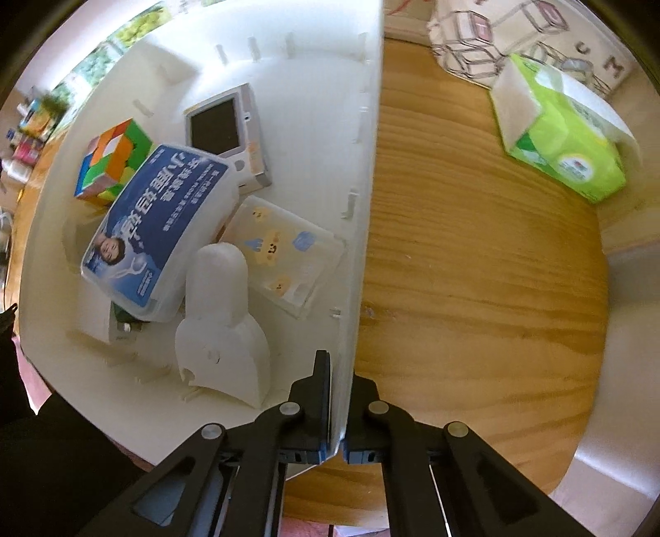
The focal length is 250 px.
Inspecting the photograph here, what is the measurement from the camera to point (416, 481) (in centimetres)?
4.8

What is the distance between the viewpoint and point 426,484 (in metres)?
0.046

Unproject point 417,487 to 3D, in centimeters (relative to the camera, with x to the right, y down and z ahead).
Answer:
(2.1, 4.8, 4.6)

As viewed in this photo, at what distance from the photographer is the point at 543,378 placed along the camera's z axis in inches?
6.66

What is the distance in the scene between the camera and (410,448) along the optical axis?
6.0 cm

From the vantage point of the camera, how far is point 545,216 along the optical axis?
0.186 meters

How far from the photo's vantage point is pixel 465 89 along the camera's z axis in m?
0.212

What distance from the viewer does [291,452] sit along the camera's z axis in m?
0.068

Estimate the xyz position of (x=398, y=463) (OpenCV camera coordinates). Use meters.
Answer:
(0.018, 0.047, 0.056)

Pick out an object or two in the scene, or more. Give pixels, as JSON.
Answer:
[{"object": "multicoloured puzzle cube", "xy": [109, 161]}, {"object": "green tissue pack", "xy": [557, 136]}, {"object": "dark screen", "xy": [225, 132]}, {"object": "blue printed label", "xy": [161, 231]}]

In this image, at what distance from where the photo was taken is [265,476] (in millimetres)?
50
